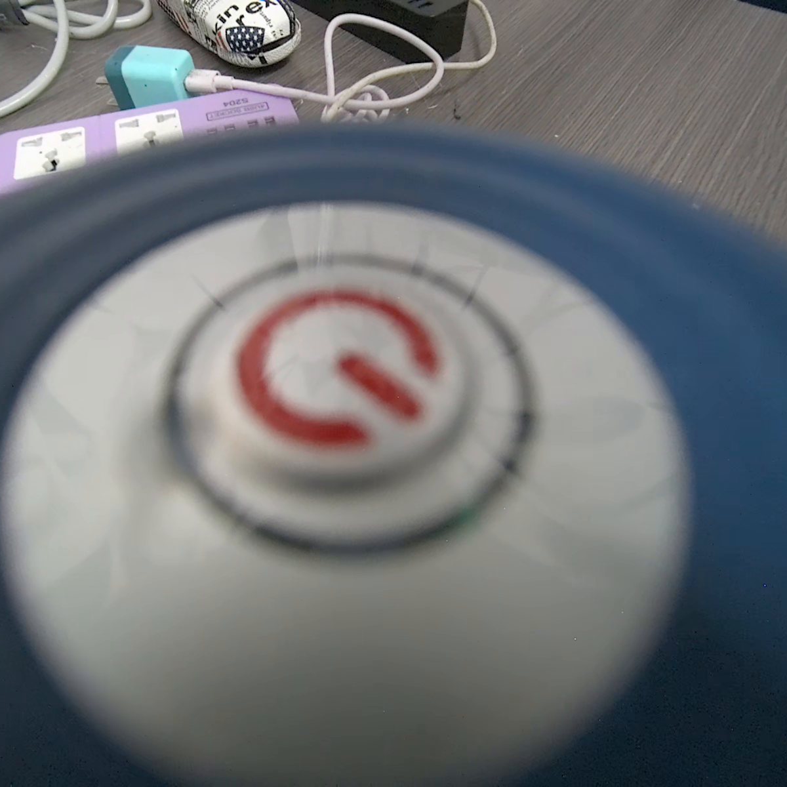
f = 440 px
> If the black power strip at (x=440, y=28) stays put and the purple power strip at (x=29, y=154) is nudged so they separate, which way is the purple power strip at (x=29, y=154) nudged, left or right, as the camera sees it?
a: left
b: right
a: left
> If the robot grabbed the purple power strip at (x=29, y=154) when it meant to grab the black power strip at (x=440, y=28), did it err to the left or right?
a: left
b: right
a: left
